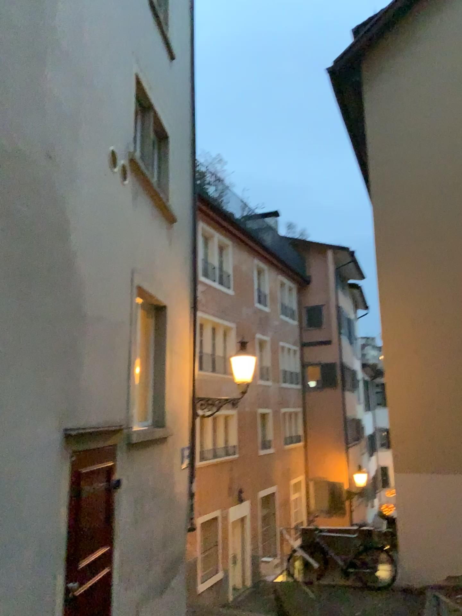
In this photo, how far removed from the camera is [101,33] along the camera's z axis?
4.80 meters

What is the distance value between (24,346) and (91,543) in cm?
177

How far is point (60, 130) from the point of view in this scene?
4000 mm

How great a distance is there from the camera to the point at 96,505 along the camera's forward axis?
4.20m

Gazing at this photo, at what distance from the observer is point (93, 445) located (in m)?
4.31

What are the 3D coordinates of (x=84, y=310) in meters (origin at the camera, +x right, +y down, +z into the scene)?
(-1.25, 0.08, 4.40)

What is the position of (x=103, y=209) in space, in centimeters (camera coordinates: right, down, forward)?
(-120, -87, 485)

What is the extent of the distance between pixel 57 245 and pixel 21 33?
145cm

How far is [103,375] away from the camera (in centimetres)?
470

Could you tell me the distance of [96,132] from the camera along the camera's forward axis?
4.78 m

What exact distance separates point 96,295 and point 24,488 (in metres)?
1.81

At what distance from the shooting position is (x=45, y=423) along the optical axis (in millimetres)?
3666

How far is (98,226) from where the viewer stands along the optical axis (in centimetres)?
471

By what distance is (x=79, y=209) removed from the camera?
433 centimetres

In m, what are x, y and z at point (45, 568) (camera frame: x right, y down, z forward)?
(-1.30, 1.88, 3.61)
